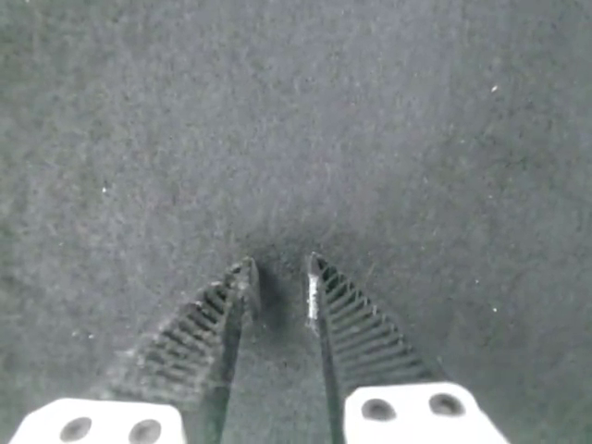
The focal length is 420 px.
Depth estimate for the spot at pixel 223,295, please.
A: 64 millimetres B: 106 millimetres C: 38 millimetres
Answer: B
how far is the cloth located at 296,111 from the spot at pixel 573,65 in real life
A: 86 millimetres B: 22 millimetres C: 44 millimetres
Answer: A
Tell me how much more distant the cloth located at 296,111 is than the spot at pixel 339,365.
A: 38 millimetres B: 18 millimetres
Answer: A
